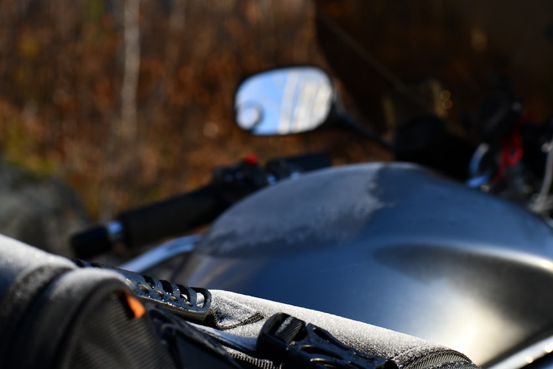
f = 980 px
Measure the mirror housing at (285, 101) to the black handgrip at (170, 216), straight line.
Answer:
The distance separating the mirror housing at (285, 101) and the black handgrip at (170, 216) is roughly 245 millimetres.
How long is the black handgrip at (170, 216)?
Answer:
The estimated length of the black handgrip at (170, 216) is 119 millimetres.
